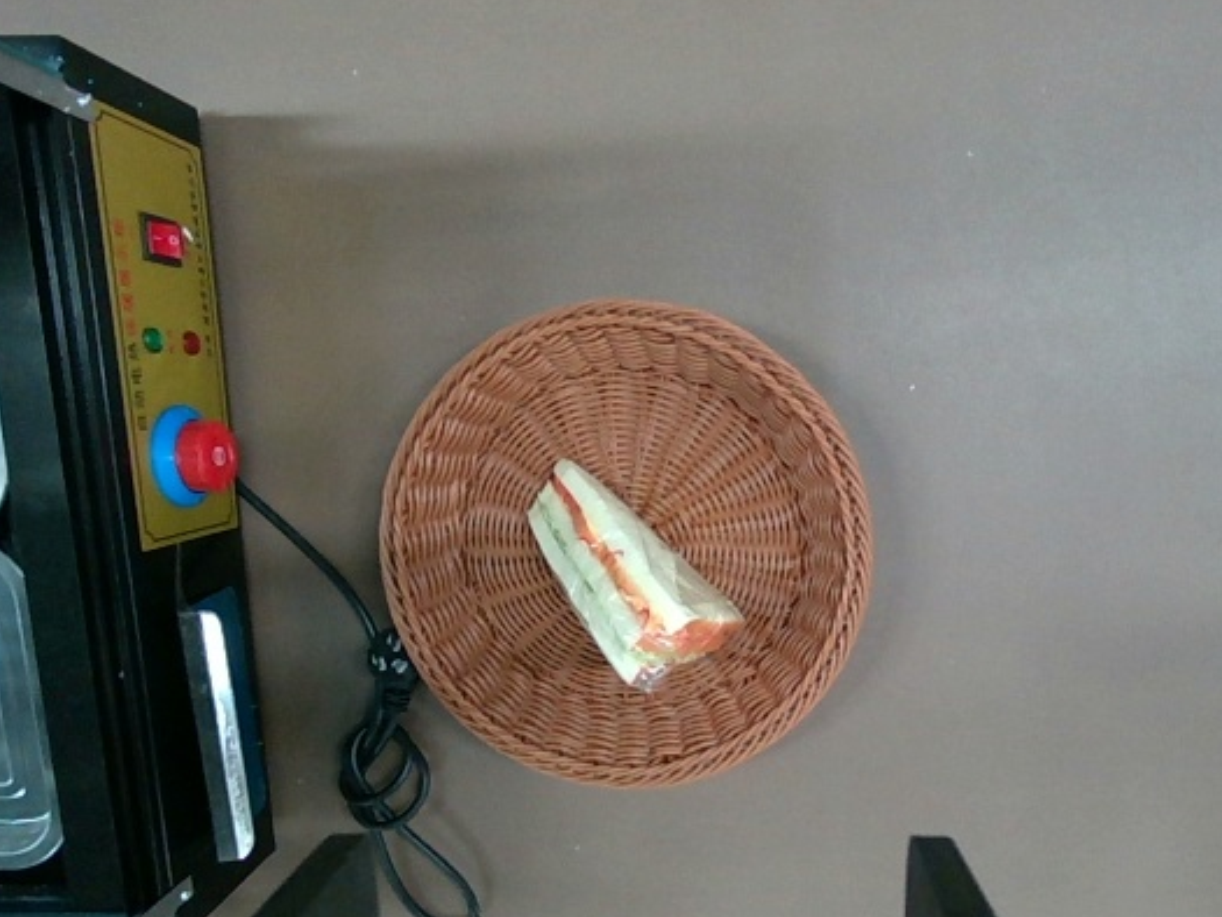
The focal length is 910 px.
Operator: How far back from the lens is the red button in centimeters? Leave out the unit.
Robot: 50.2
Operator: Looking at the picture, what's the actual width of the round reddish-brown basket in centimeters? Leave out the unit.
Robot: 29.0
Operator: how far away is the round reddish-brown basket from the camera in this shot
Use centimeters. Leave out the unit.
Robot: 57.3
